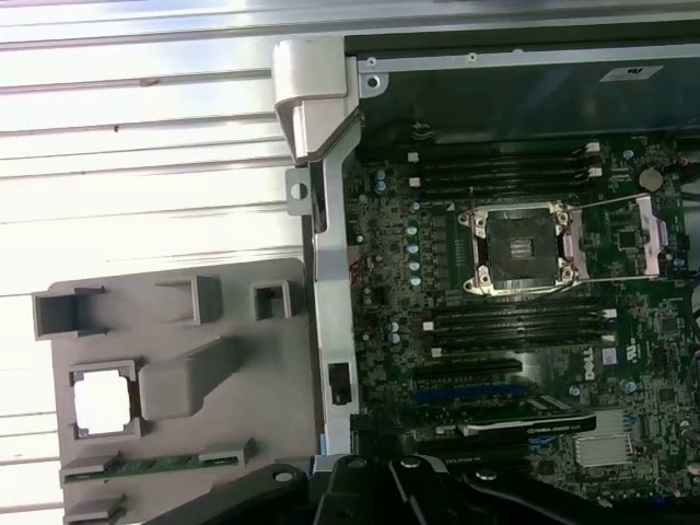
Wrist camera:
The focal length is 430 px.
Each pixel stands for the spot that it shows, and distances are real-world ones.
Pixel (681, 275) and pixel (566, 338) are 11.5 cm apart.
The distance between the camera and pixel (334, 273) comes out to 20.8 cm.
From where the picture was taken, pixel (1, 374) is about 36.6 cm away.
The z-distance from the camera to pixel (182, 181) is 37.6 cm.
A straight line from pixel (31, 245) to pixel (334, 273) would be 31.4 cm long.
